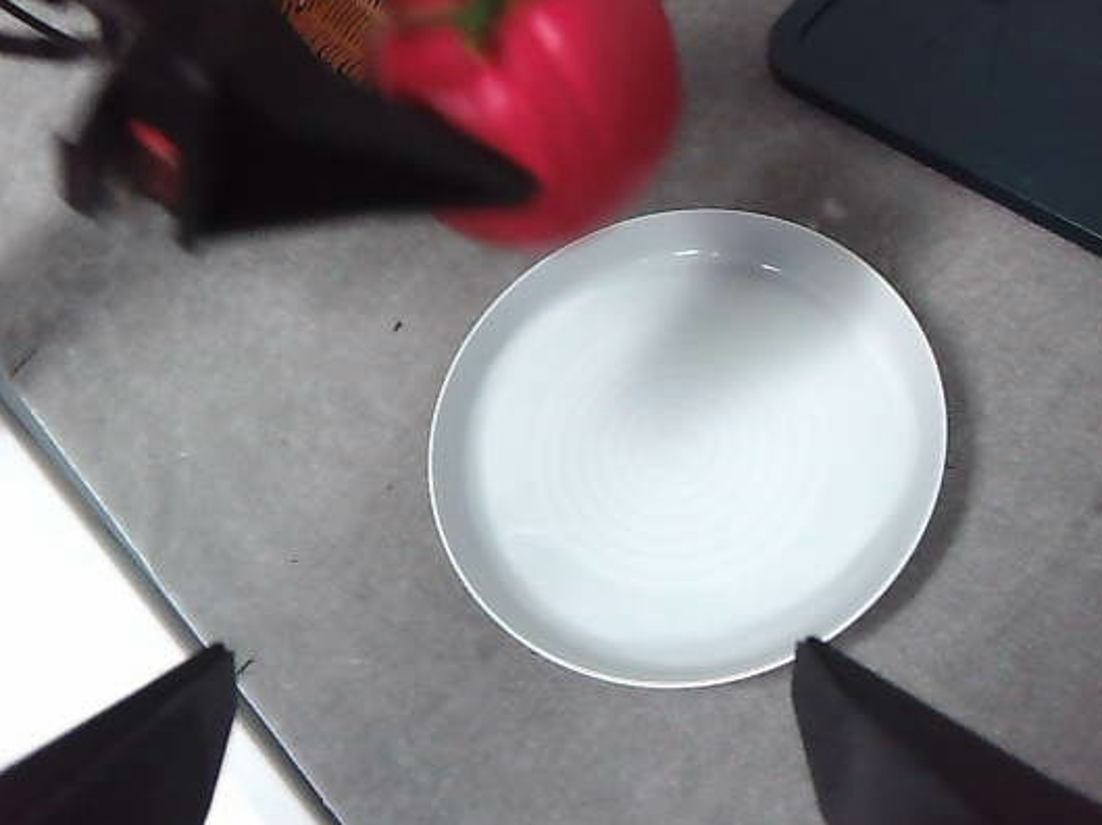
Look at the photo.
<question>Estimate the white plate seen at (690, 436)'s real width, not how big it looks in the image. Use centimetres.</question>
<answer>Probably around 18.3 cm.</answer>
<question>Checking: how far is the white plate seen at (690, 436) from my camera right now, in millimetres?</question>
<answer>I'd estimate 351 mm.</answer>
